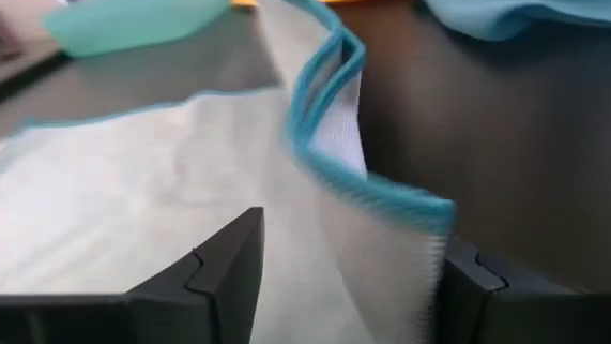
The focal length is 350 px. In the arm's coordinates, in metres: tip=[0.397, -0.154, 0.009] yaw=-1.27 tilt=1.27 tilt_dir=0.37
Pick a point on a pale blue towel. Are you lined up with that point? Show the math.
Pale blue towel: at (487, 1)
Going straight down, the gripper lands at: (335, 259)
Gap right in the image ≈ 0.119 m
Gap up in the image ≈ 0.164 m
Image right, in the arm's axes = (cos(yaw), sin(yaw)) = (cos(-1.27), sin(-1.27)) = (0.296, -0.955)
Image up, in the arm's axes = (-sin(yaw), cos(yaw)) = (0.955, 0.296)
Move = gap right × image right + gap up × image up = 0.119 × (0.296, -0.955) + 0.164 × (0.955, 0.296) = (0.192, -0.065) m
Target = tip + move = (0.397, -0.154) + (0.192, -0.065) = (0.589, -0.219) m
Length of the move = √(0.192² + (-0.065)²) = 0.203 m
Lined up (within 0.02 m)? 0.203 ≥ 0.02, so no
